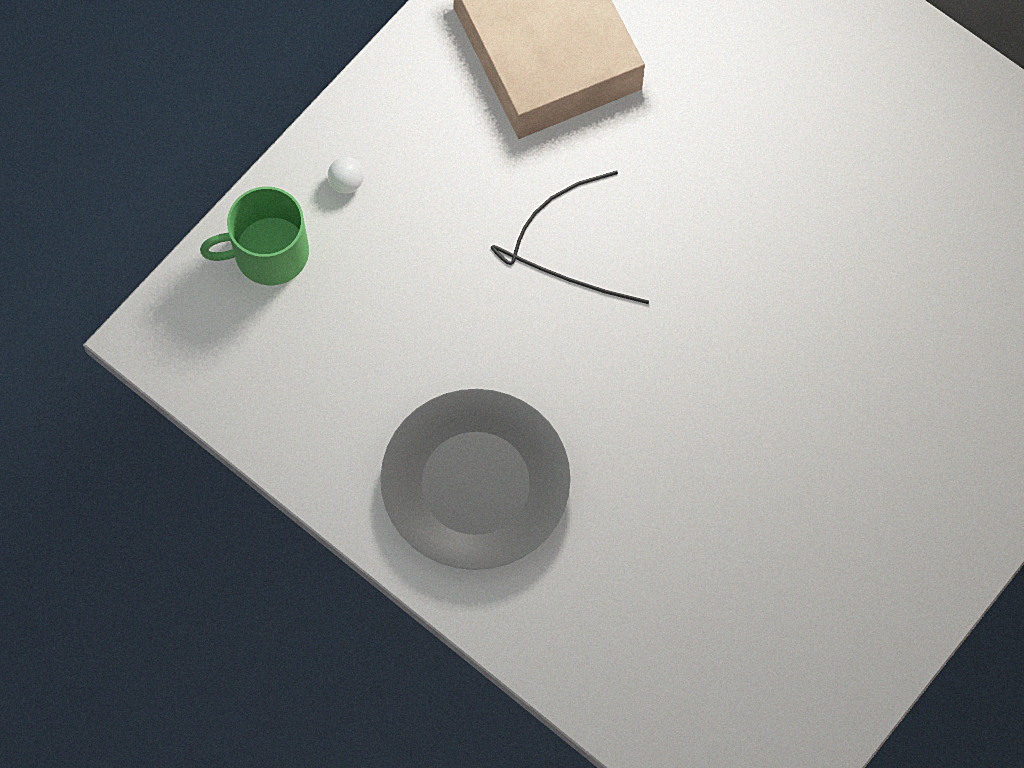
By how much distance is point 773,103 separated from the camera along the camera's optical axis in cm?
299.4

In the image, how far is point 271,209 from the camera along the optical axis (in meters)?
2.914

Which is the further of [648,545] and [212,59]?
[212,59]

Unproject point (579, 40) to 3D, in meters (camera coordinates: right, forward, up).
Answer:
(0.079, 2.948, 0.404)

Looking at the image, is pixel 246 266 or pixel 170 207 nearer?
pixel 246 266

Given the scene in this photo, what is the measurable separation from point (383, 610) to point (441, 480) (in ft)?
2.322

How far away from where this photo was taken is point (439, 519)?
9.228 feet

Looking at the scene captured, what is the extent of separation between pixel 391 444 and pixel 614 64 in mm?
523

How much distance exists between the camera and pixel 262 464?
2.838 metres

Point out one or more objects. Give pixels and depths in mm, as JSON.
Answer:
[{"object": "plate", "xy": [475, 479], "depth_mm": 2829}, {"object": "mug", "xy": [264, 236], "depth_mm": 2929}]

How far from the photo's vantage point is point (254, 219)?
9.605 ft

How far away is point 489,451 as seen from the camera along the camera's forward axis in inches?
111.82

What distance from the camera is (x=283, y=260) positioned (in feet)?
9.363

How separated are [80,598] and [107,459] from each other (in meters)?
0.206

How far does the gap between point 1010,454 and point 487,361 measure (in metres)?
0.604

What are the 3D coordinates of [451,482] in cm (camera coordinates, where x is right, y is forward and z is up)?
(-6.8, 282.8, -11.1)

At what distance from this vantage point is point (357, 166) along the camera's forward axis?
115.12 inches

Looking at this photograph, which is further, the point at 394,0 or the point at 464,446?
the point at 394,0
